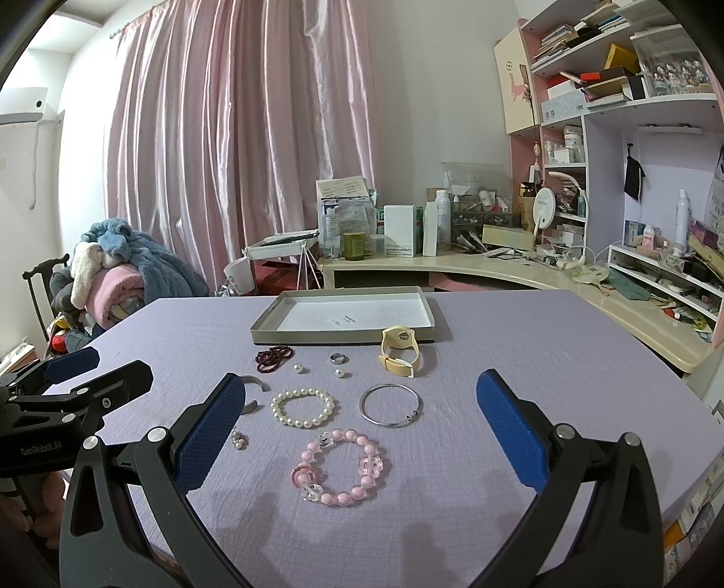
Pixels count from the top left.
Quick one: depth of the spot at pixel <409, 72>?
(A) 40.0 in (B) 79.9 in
A
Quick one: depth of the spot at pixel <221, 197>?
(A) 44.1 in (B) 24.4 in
A
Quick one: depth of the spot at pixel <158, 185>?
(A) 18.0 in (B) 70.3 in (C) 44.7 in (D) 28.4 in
C
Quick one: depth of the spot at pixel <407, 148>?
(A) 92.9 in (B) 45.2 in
B
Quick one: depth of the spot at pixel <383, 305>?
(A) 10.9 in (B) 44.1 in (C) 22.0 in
C
